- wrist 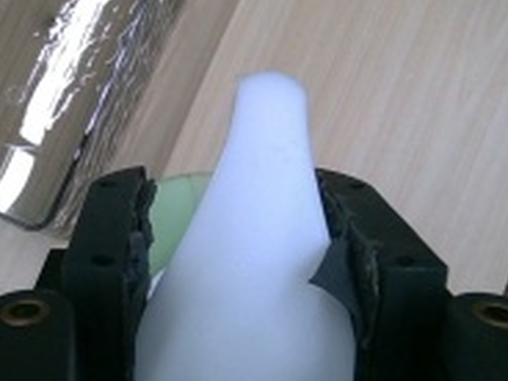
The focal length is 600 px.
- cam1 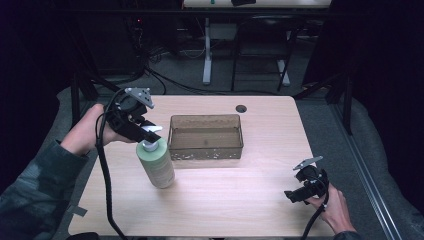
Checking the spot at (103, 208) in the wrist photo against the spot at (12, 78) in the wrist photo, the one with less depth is the spot at (103, 208) in the wrist photo.
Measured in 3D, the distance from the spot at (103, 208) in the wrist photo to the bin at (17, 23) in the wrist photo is 0.346 m.
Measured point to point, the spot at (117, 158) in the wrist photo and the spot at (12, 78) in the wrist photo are 0.090 m apart.
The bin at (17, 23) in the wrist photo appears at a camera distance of 0.389 m.
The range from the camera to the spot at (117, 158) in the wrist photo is 0.382 m.
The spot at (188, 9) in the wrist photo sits 0.401 m from the camera.
